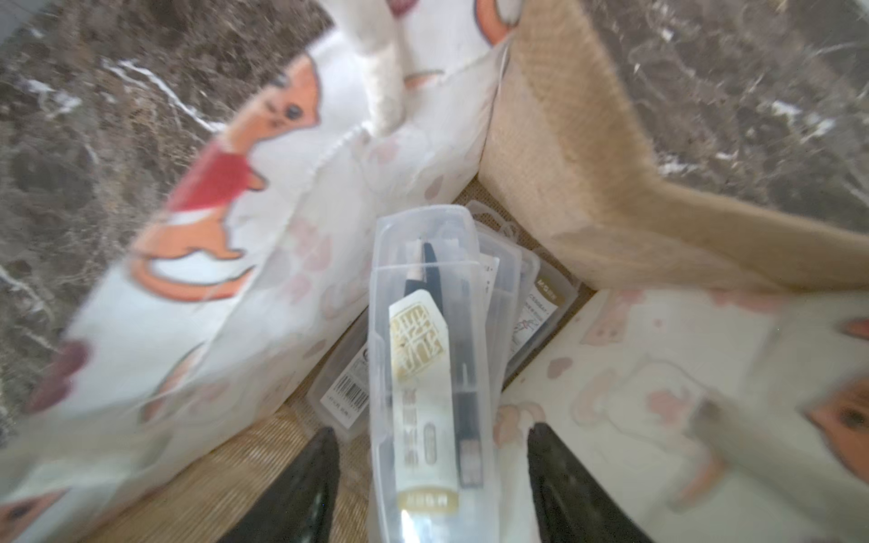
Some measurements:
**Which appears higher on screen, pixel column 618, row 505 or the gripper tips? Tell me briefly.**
The gripper tips are higher in the image.

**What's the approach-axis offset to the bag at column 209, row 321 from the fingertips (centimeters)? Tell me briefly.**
The bag at column 209, row 321: 0.9 centimeters.

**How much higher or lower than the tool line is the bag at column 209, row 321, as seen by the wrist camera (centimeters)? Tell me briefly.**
Just 3.6 centimeters up.

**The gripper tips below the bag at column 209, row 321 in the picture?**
Yes.

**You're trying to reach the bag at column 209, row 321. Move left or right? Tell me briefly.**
Left, I think.

